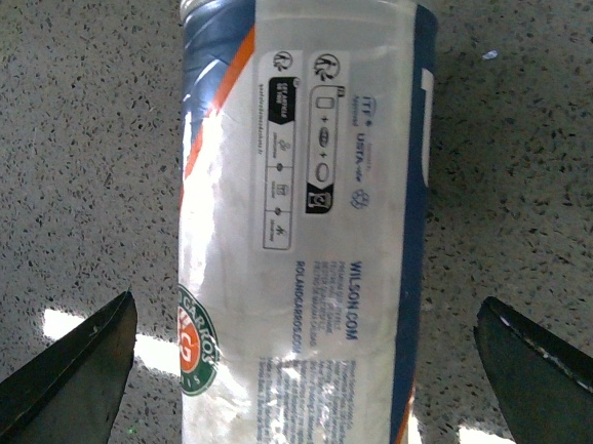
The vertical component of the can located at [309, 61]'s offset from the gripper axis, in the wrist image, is 54 mm up.
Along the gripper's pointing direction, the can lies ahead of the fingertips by 17 mm.
